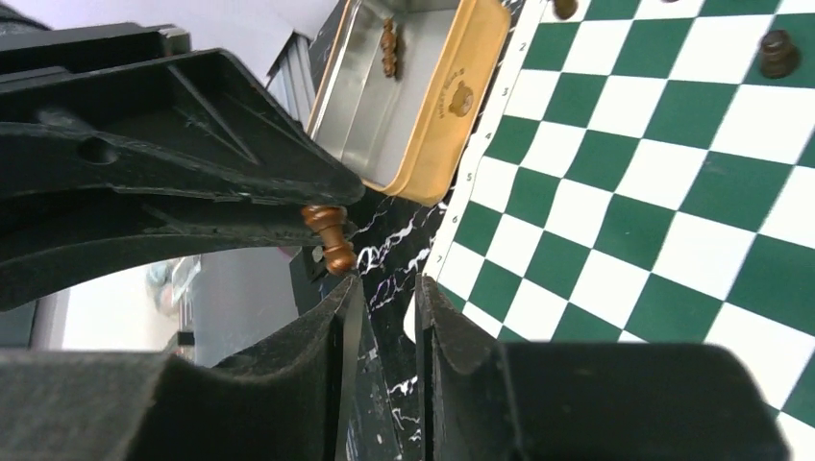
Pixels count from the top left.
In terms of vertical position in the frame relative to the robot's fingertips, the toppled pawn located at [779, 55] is further up.
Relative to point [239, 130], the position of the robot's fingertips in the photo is lower.
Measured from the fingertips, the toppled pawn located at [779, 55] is 21 cm away.
